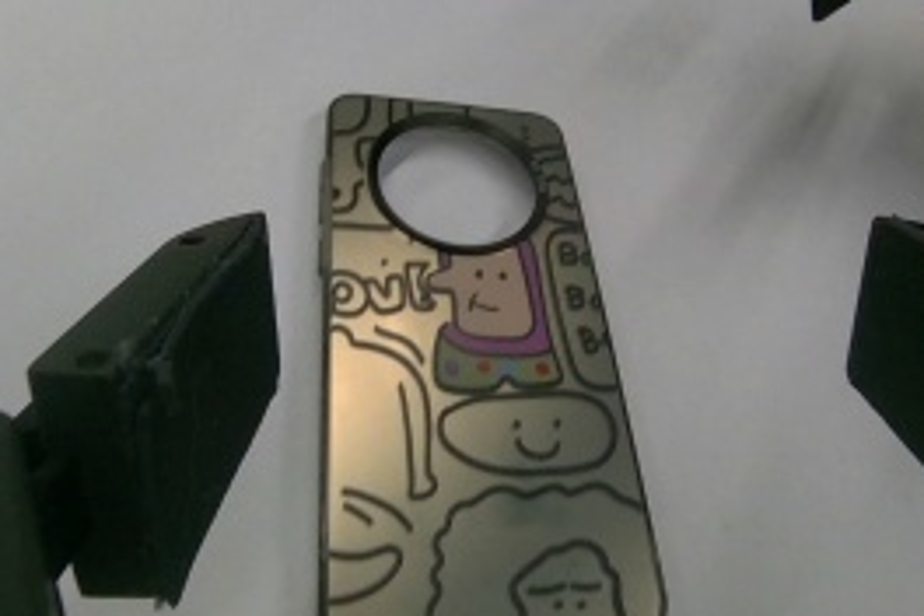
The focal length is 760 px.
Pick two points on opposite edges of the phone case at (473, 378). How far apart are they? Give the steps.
Real span ≈ 7.6 cm
Edge pixels: (327, 378), (617, 378)
Apparent span = 617 - 327 = 290 px
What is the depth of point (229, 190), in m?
0.226
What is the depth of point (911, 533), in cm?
21.3
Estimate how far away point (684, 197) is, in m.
0.271
